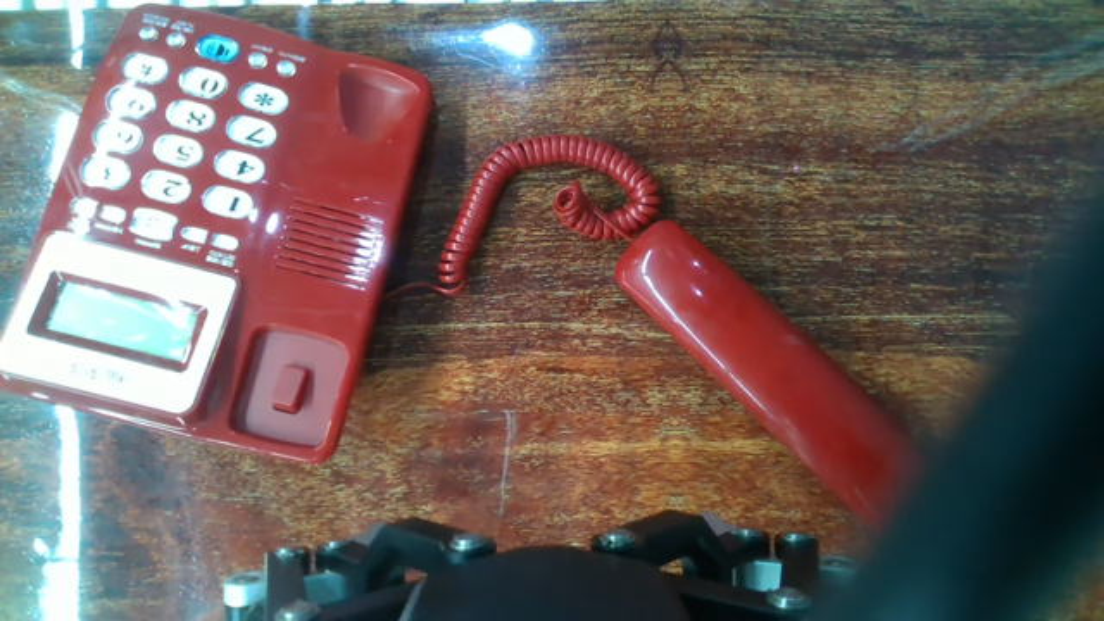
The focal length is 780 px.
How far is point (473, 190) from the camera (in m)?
0.407
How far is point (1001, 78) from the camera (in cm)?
42.6
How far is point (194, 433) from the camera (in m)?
0.362
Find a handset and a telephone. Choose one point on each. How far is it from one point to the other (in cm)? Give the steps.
Handset: at (758, 373), depth ≈ 38.8 cm
Telephone: at (206, 225), depth ≈ 37.6 cm
Difference in the image plane ≈ 27.8 cm
Depth difference = 38.8 - 37.6 = 1.2 cm
Straight-line distance = sqrt(difference in the image plane^2 + depth difference^2) = sqrt(27.8^2 + 1.2^2) = 27.8 cm
